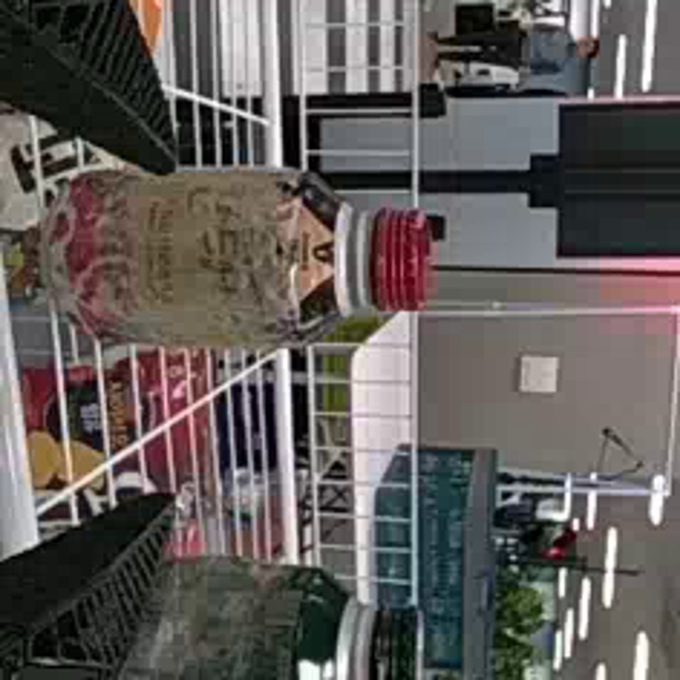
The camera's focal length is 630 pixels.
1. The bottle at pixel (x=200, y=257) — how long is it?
approx. 13.4 cm
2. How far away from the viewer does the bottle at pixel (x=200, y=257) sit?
approx. 20.8 cm
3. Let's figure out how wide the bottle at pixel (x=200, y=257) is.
approx. 6.1 cm
